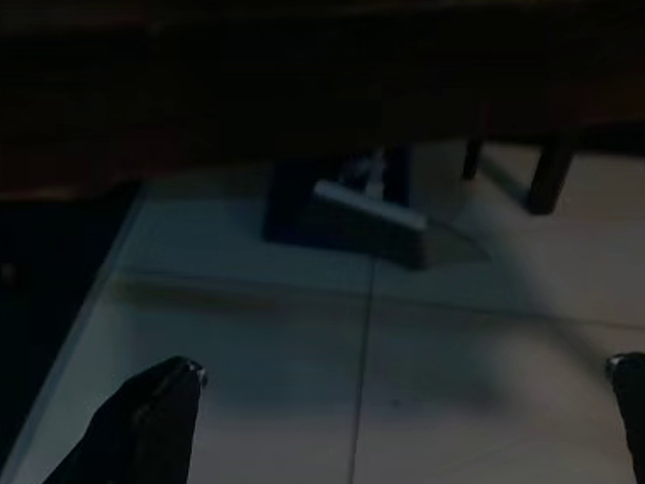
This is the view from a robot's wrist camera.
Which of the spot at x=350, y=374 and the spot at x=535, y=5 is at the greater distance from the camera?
the spot at x=350, y=374
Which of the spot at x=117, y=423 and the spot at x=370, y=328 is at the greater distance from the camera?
the spot at x=370, y=328
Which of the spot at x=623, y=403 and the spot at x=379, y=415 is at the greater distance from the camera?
the spot at x=379, y=415
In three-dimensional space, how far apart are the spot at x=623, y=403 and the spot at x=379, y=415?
34.6 inches
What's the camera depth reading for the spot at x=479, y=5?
12.3 inches
